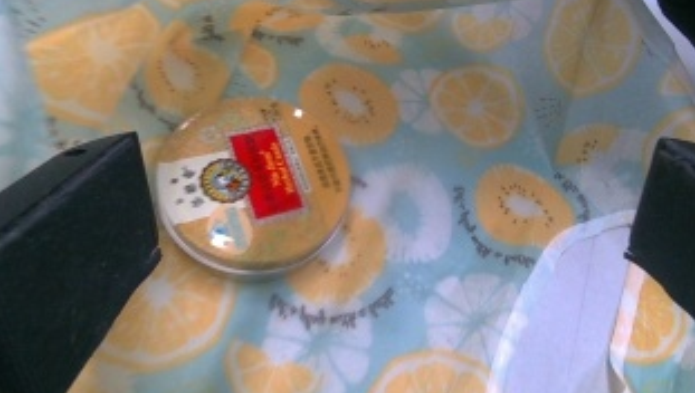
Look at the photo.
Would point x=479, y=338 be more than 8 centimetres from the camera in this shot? yes
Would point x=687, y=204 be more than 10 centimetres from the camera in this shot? no
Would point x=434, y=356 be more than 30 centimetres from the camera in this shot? no
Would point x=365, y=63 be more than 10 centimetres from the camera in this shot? yes
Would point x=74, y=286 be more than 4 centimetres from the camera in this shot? yes
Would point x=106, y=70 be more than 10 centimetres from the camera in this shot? yes
